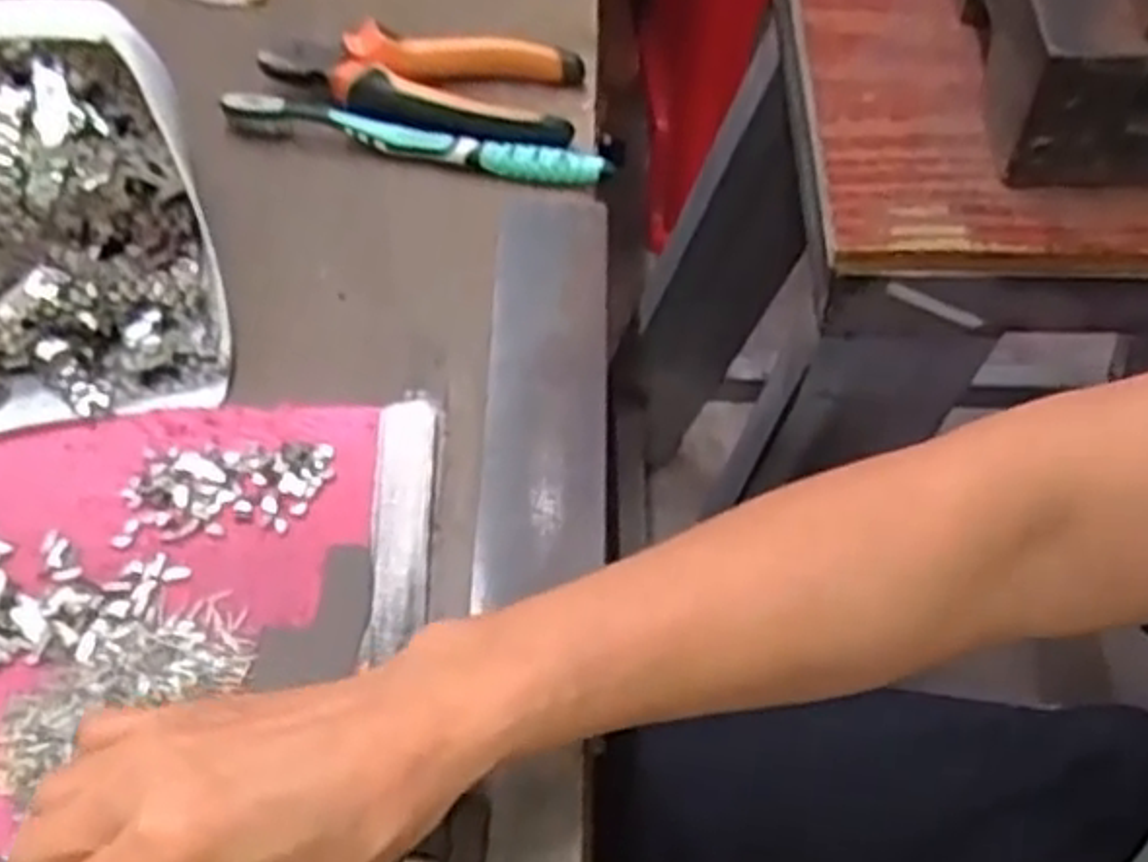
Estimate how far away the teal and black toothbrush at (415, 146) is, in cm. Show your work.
Edges: (221, 106), (607, 176)
True span across the view ~ 18.4 cm
Span in the image = sqrt((607 - 221)**2 + (176 - 106)**2) = 392 px
Focal length ~ 1170 px
Depth = focal length * true span / span in the image = 1170 * 18.4 / 392 = 54.9 cm
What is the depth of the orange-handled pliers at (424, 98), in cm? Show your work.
Edges: (259, 51), (576, 88)
True span across the view ~ 15.5 cm
Span in the image = sqrt((576 - 259)**2 + (88 - 51)**2) = 319 px
Depth = focal length * true span / span in the image = 1170 * 15.5 / 319 = 56.8 cm
